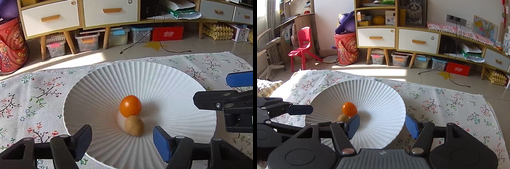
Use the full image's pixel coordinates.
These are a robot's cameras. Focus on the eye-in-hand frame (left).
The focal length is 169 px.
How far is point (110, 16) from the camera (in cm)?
101.7
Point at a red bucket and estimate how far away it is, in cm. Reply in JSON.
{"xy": [8, 44], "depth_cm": 88.9}
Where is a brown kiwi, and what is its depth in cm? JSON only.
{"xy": [134, 125], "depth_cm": 21.1}
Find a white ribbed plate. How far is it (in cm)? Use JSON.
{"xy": [172, 80], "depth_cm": 27.9}
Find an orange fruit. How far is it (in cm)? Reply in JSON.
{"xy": [130, 106], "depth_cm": 22.8}
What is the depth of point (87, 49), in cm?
115.1
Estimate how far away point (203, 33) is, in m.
1.454
